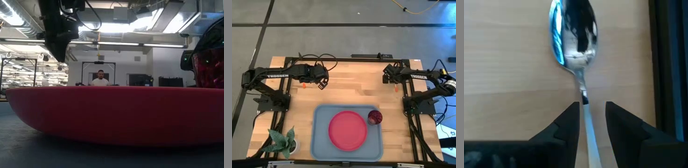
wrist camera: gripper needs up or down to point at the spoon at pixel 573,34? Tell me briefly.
Move up in the image.
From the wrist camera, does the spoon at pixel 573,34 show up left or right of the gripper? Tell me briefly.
Going by the photo, left.
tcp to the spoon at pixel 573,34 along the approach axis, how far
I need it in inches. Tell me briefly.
The spoon at pixel 573,34 is 1.0 inches ahead.
